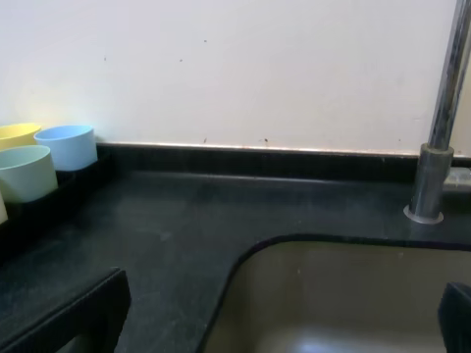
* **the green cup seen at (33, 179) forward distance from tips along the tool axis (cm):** 26.3
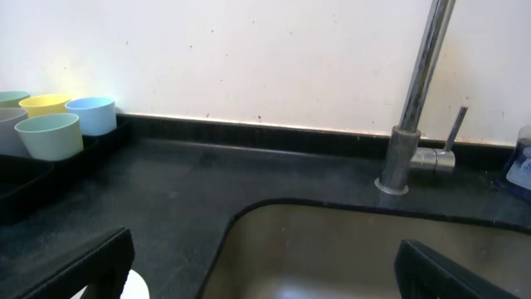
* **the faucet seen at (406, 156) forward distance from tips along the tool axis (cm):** 25.6
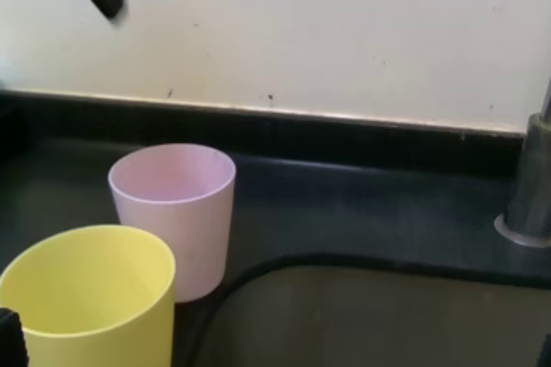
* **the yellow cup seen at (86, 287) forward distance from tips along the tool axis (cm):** 13.5
